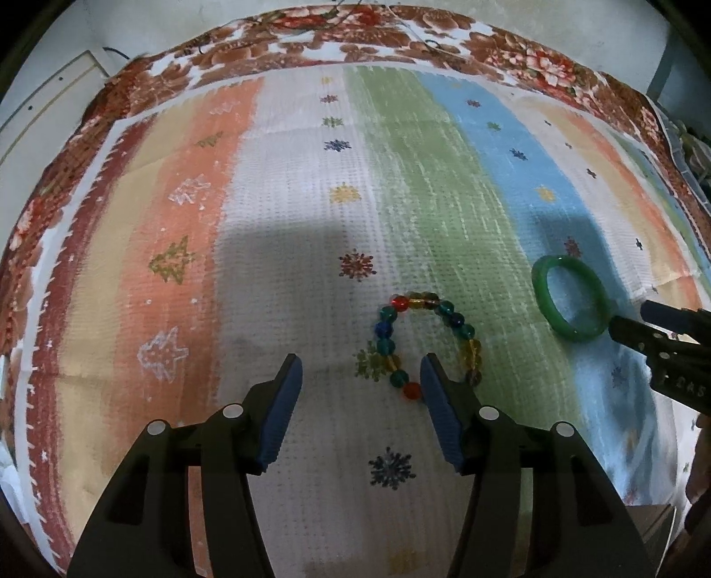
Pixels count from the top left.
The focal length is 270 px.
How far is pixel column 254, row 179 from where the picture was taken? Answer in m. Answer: 0.197 m.
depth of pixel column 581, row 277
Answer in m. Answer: 0.174 m.
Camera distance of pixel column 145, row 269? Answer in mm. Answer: 161 mm.
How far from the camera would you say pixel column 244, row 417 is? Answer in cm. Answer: 7.2 cm.
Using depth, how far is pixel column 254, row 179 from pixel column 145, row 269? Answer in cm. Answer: 11.3 cm.
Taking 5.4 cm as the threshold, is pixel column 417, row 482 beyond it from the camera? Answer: Yes.
